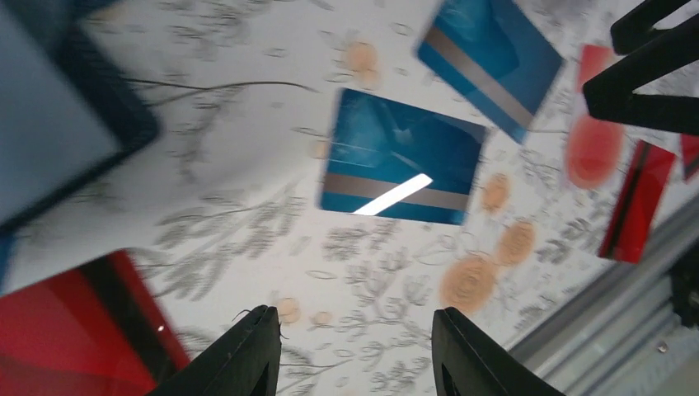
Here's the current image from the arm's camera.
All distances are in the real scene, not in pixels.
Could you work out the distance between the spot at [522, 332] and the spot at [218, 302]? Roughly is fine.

20 centimeters

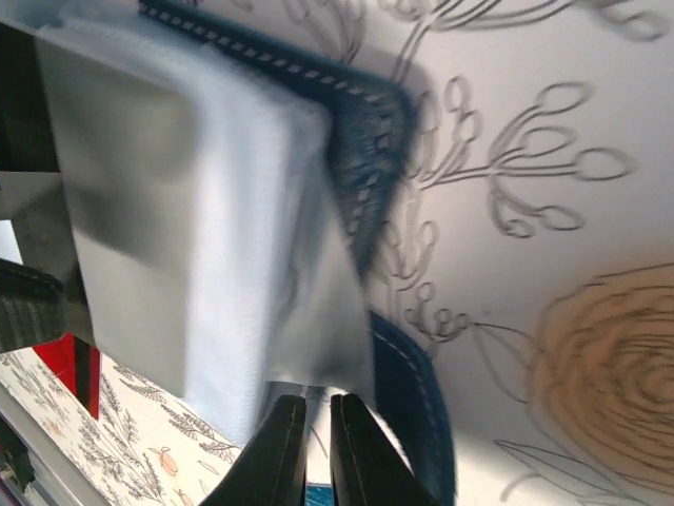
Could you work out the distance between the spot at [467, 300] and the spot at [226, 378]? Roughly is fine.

6 centimeters

